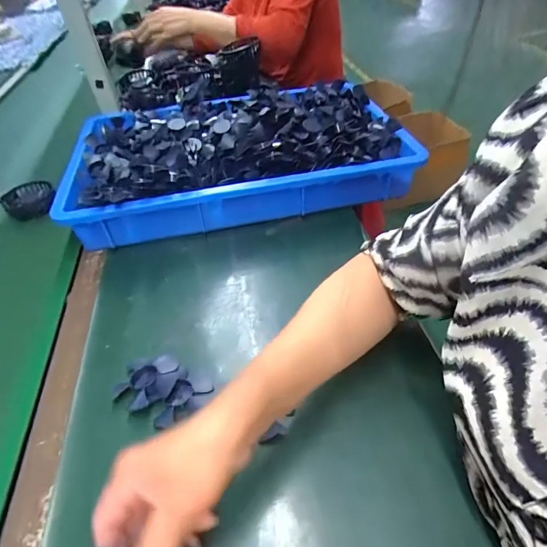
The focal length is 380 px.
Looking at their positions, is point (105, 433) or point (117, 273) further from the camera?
point (117, 273)

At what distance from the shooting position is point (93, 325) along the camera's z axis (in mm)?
487

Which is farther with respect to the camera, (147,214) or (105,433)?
(147,214)

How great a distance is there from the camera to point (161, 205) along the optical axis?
0.55 meters

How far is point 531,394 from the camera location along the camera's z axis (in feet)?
0.71

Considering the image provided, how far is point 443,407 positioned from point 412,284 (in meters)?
0.13

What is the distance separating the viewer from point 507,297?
0.24 meters

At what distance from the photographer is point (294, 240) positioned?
1.988 feet

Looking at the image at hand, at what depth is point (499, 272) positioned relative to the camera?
23.3 centimetres

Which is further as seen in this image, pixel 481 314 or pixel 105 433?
pixel 105 433

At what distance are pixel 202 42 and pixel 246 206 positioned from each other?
0.83 meters

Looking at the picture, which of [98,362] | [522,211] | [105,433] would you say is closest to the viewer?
[522,211]

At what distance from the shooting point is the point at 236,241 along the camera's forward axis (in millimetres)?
603

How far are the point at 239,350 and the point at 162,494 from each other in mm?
212

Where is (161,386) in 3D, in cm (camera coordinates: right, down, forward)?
(-11.8, 11.9, 40.5)

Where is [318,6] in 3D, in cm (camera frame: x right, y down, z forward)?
(10.7, -63.1, 91.0)

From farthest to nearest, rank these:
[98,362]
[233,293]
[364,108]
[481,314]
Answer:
[364,108], [233,293], [98,362], [481,314]

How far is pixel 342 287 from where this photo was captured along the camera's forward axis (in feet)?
1.24

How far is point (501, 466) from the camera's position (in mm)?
230

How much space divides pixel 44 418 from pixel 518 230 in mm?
456

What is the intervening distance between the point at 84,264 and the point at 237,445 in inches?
16.19

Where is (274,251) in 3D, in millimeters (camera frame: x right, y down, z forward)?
(2, -34, 590)

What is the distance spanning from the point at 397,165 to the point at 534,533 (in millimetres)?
479
